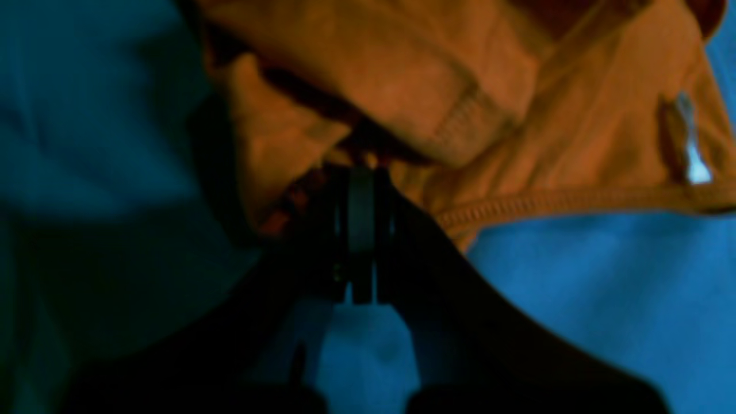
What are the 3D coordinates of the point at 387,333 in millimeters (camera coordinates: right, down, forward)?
(7, 49, 122)

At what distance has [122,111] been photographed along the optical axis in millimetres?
122

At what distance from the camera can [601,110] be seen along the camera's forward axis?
0.373 feet

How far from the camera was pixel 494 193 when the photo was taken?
11.1 centimetres

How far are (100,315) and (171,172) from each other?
0.060 m

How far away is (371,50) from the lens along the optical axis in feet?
0.315

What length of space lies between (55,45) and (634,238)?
0.243 m

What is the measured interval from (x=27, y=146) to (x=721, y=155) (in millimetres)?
275

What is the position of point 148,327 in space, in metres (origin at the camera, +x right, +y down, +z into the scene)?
(-0.084, 0.046, 0.120)

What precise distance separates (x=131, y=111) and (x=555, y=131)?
160mm

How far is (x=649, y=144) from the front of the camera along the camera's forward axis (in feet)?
0.391

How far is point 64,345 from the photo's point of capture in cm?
11.7

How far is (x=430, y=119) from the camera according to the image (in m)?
0.101

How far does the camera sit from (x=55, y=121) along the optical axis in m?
0.119

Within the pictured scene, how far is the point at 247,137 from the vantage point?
4.06 inches

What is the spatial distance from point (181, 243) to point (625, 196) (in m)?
0.166

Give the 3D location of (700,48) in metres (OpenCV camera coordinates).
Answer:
(0.138, -0.066, 0.128)

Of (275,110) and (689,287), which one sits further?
(689,287)

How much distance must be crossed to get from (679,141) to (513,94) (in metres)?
0.076
